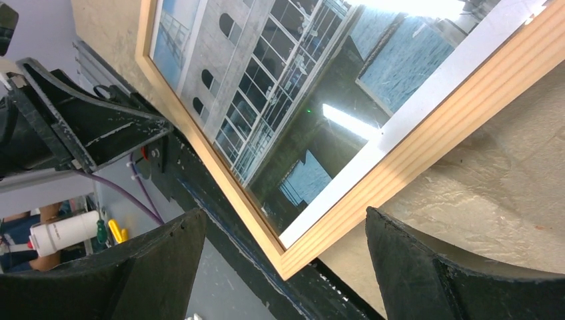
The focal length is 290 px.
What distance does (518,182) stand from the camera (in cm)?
14.8

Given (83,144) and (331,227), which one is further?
(83,144)

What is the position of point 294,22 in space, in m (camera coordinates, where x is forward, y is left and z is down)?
(0.205, -0.004, -0.101)

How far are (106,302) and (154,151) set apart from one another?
16.10 inches

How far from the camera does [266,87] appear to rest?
0.788ft

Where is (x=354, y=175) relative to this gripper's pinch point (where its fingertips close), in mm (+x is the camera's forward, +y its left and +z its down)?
(53, -48, -18)

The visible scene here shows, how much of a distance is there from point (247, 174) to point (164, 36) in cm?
19.6

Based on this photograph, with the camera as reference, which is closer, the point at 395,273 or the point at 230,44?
the point at 395,273

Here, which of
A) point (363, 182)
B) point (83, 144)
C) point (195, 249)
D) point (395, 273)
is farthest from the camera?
point (83, 144)

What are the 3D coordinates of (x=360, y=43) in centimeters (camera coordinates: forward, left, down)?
(17.6, -4.4, -7.4)

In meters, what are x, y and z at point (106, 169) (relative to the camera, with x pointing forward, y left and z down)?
(0.659, 0.416, 0.012)

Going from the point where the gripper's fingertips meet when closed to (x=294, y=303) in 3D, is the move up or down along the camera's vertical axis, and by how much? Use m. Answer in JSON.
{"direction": "down", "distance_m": 0.125}

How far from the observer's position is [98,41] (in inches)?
19.93

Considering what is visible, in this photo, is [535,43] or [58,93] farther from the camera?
[58,93]

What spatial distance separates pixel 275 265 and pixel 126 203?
0.509 metres

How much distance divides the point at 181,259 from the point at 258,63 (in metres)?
0.175

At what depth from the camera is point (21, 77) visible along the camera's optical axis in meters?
0.238

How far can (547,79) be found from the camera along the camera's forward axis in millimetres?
131

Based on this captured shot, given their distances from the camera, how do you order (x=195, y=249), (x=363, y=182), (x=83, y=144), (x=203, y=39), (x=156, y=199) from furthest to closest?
(x=156, y=199), (x=203, y=39), (x=83, y=144), (x=363, y=182), (x=195, y=249)

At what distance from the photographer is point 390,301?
11.2cm

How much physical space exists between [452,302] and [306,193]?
0.558 ft

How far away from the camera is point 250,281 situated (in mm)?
361

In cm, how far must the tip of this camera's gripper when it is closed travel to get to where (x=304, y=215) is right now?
10.1

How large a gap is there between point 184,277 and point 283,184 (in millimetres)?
147

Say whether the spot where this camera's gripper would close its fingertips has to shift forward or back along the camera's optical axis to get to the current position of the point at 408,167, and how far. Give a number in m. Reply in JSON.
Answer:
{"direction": "forward", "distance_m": 0.023}

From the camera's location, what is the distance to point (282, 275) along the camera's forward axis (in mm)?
277

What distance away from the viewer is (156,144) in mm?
437
